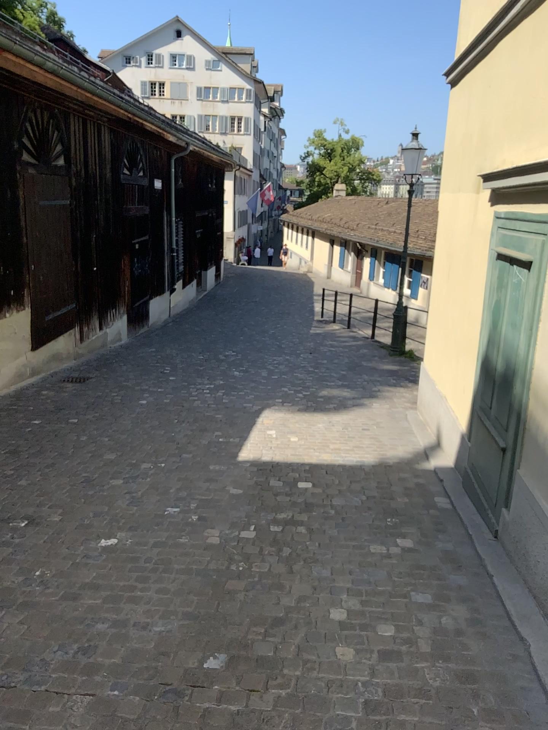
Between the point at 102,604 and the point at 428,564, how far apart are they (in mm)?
1678

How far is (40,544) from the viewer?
350cm

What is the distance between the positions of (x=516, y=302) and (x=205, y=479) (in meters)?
2.54

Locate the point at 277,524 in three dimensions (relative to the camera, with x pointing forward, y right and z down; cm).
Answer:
(381, 1, 101)

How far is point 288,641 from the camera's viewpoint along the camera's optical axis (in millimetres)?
2566

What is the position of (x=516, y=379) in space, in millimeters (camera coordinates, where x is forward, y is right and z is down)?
(3340, 1321, 90)

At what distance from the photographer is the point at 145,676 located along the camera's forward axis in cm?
233

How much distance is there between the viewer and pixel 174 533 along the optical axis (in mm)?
3654

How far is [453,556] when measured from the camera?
133 inches

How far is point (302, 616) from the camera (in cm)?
276

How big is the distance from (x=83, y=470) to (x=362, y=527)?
2.26 m

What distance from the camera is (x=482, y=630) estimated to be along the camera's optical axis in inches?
105

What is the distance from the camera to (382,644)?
2.55 m

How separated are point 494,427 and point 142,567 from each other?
220 cm

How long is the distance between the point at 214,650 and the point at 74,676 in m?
0.54

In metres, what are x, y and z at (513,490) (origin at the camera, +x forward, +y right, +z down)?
(3.24, 1.27, 0.68)

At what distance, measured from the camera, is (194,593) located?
9.68 feet
